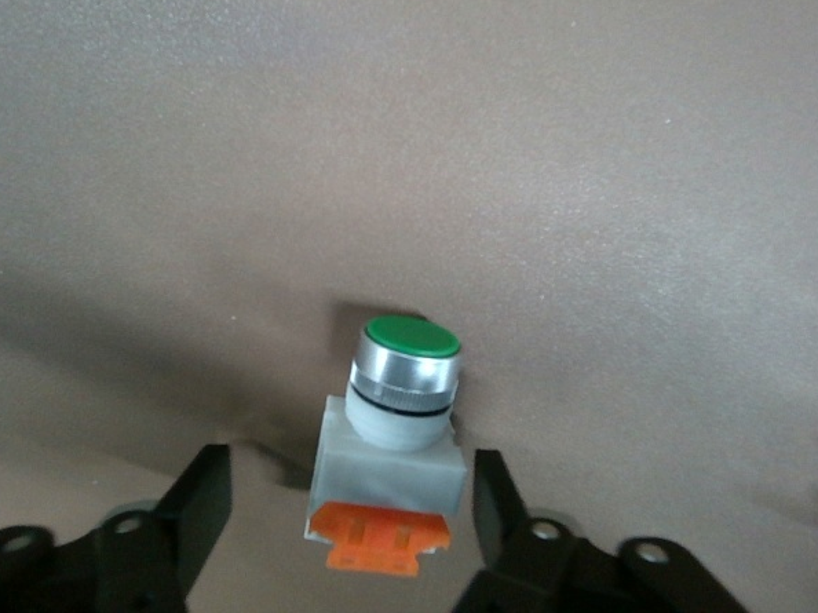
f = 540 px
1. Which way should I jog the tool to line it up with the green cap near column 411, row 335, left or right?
Confirmed: right.
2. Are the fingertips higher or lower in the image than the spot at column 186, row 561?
The fingertips are higher in the image.
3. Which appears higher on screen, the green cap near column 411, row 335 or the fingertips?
In the image, the green cap near column 411, row 335 appears higher than the fingertips.
